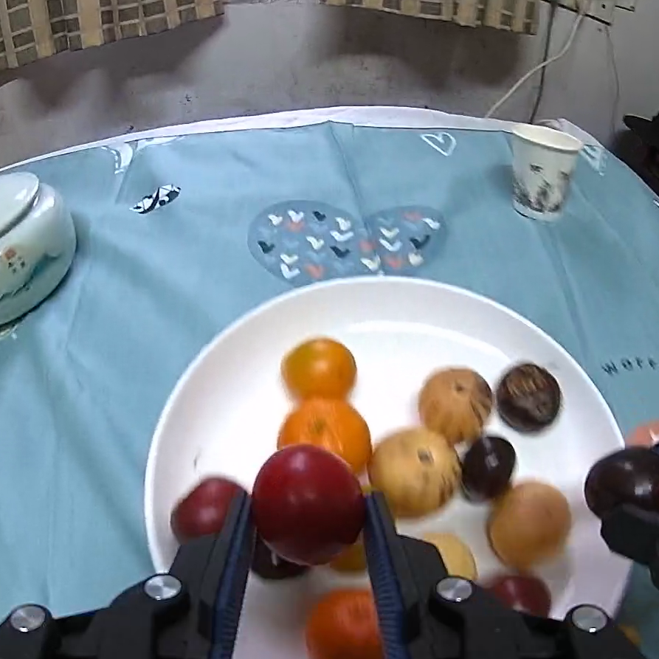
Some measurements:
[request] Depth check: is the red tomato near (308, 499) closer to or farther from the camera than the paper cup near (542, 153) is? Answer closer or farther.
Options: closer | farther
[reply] closer
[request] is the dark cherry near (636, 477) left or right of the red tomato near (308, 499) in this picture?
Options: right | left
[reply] right
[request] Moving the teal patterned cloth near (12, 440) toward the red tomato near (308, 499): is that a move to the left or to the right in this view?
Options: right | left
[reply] right
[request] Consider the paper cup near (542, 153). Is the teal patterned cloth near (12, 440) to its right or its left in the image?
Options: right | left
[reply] left
